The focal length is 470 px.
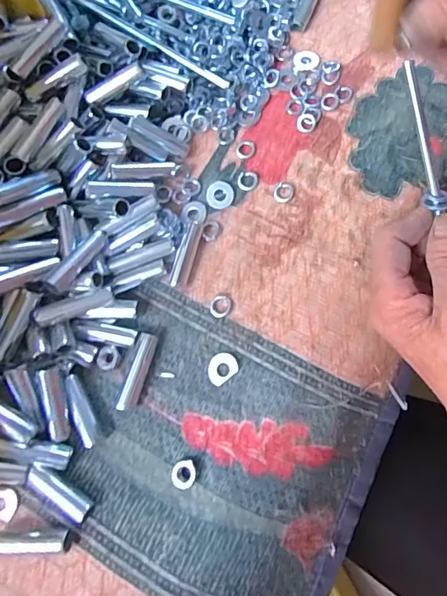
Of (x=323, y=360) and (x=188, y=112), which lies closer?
(x=323, y=360)

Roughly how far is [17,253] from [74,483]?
0.439ft

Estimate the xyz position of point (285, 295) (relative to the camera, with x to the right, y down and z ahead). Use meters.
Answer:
(0.040, -0.004, 0.292)

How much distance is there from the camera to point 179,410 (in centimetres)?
30.3

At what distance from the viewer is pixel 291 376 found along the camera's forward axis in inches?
11.30

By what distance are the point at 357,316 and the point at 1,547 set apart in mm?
225

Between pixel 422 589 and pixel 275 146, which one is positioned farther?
pixel 422 589

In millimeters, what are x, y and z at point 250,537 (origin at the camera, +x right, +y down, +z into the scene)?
(19, 124, 289)

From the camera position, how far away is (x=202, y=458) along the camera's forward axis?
0.295 m

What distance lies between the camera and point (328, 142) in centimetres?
30.0

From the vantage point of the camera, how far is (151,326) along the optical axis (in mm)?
312

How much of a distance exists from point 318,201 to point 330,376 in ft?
0.357

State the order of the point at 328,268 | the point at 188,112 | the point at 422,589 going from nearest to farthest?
the point at 328,268 → the point at 188,112 → the point at 422,589

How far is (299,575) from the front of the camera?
1.034ft

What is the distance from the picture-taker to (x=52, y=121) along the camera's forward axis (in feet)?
0.964

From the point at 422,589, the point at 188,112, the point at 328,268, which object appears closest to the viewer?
the point at 328,268

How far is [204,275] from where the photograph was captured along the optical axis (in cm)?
31.2

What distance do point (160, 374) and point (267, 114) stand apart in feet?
0.609

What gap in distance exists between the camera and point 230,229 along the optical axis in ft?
1.020

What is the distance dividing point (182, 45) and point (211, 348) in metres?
0.210

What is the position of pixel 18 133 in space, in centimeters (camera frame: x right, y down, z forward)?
(-12.4, -10.4, 29.6)

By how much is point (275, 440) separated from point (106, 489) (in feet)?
0.318
